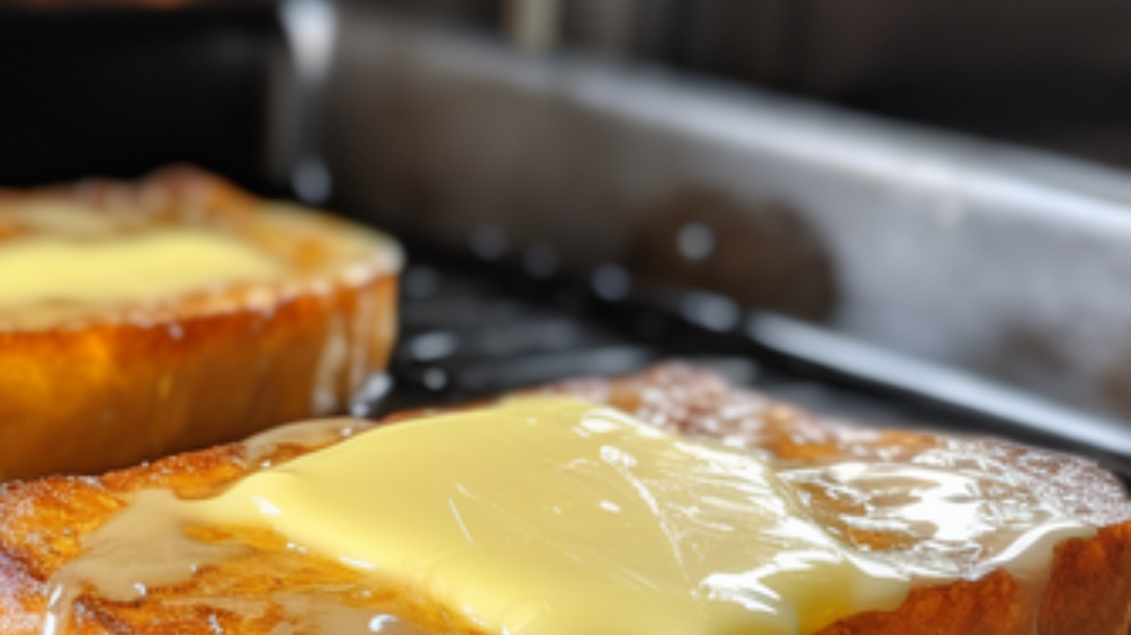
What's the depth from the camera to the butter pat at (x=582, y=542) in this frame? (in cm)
26.6 cm
